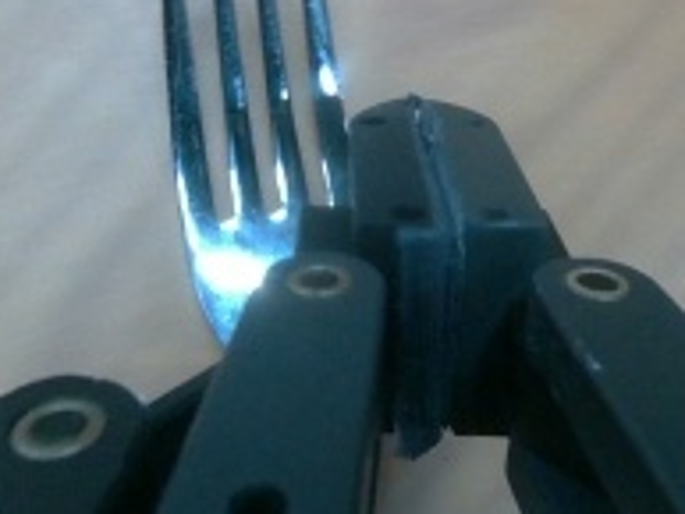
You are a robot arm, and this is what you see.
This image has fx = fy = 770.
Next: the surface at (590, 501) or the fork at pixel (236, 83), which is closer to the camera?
the surface at (590, 501)

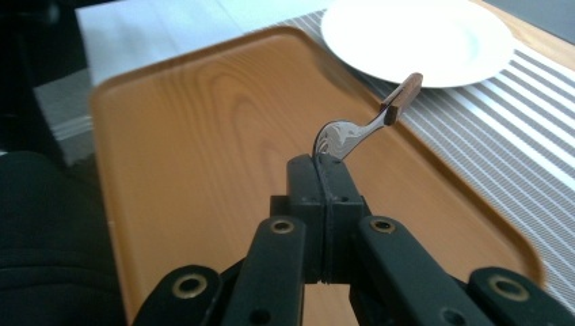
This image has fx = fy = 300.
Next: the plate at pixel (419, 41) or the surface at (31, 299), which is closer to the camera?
the surface at (31, 299)

